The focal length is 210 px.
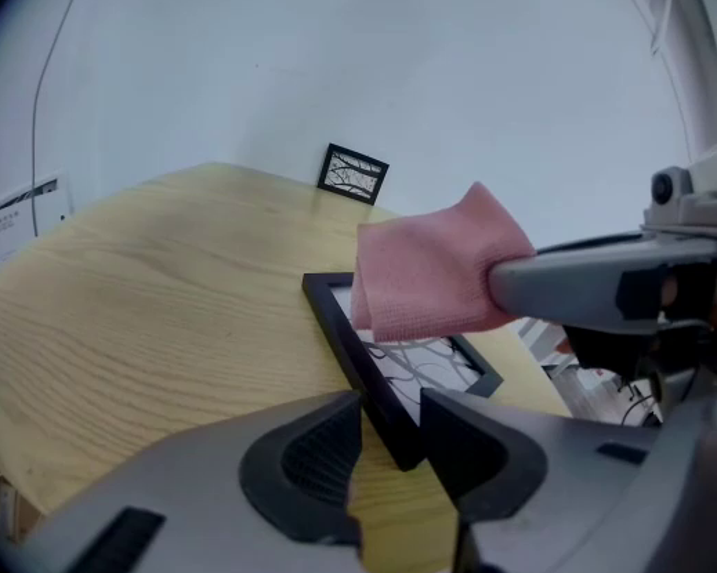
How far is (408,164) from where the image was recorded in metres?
0.463

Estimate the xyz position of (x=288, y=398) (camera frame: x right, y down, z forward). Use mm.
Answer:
(-38, 59, 103)

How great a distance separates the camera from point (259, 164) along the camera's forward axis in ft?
1.486

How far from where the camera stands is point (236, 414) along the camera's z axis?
0.285ft

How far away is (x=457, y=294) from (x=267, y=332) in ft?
0.389

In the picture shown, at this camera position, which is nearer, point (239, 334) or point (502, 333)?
point (239, 334)

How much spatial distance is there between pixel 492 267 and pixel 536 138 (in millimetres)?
668

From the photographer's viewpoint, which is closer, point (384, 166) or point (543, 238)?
point (384, 166)

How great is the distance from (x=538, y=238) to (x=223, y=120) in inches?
40.08

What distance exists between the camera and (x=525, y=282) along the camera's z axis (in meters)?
0.074

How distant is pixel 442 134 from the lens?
41.5cm

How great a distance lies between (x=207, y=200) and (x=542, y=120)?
0.808 m

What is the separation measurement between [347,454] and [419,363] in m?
0.075

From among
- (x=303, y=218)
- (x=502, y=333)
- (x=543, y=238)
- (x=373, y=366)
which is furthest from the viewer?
(x=543, y=238)

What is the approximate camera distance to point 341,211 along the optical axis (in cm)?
38.9

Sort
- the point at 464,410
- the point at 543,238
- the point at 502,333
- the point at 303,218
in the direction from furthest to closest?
the point at 543,238 → the point at 303,218 → the point at 502,333 → the point at 464,410

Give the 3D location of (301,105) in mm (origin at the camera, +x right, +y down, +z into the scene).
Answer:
(-139, -404, 379)

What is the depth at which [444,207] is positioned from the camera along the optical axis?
1.727 feet

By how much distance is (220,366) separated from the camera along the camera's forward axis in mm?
103

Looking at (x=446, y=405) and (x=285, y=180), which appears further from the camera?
(x=285, y=180)

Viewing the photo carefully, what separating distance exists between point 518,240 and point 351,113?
1.604 feet

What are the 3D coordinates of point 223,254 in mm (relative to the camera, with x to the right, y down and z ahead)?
(-127, -29, 179)

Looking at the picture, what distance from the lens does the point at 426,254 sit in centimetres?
11.4
